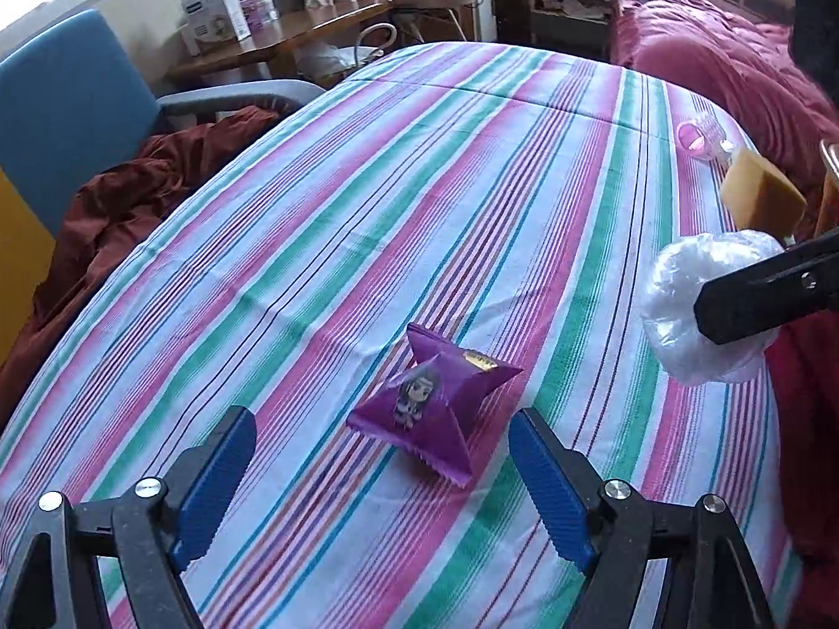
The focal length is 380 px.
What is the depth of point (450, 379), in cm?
14.4
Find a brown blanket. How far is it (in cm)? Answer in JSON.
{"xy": [113, 214], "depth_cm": 39.1}
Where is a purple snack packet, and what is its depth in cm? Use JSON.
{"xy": [426, 410], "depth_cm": 14.1}
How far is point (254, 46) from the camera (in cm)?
73.2
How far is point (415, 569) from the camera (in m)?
0.125
